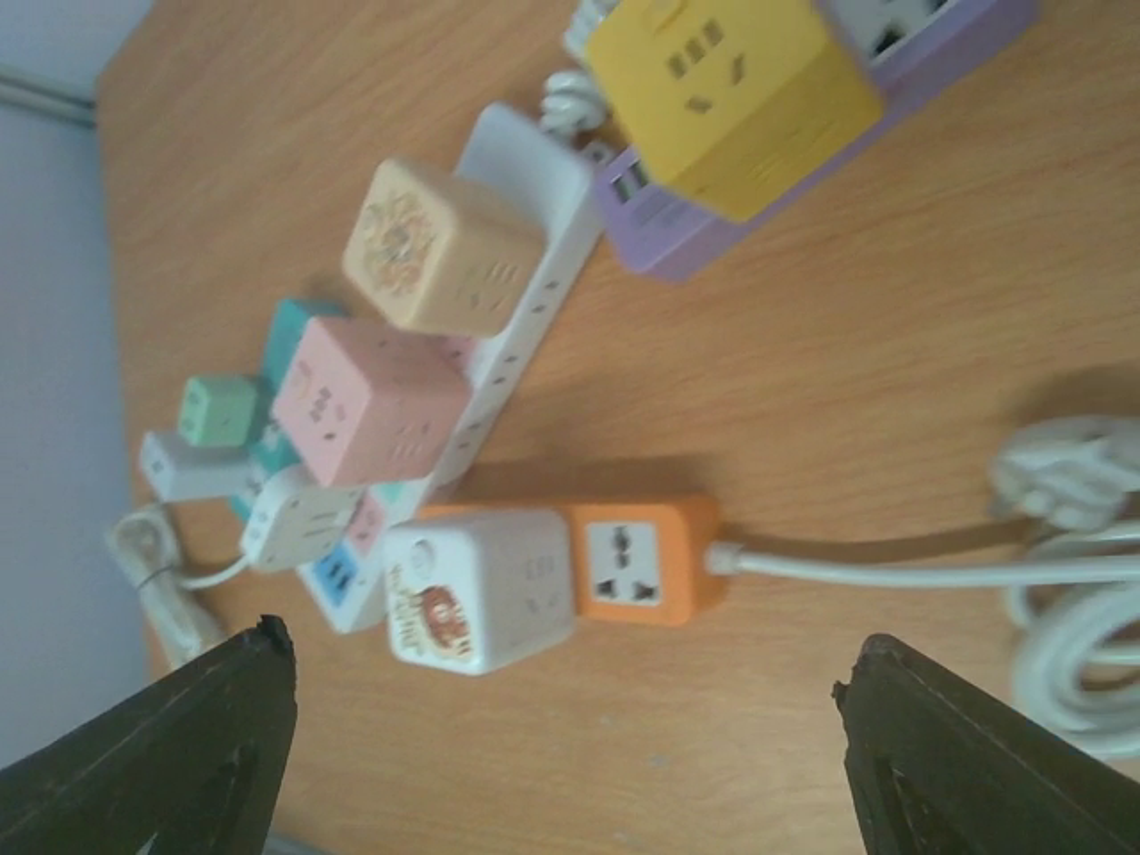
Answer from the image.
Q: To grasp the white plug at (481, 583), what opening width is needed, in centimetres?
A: About 7.5 centimetres.
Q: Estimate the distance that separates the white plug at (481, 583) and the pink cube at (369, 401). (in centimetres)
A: Somewhere around 9.3 centimetres.
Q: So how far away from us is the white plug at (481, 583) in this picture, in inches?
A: The depth is 10.1 inches.
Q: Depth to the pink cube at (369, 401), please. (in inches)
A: Estimated at 11.6 inches.
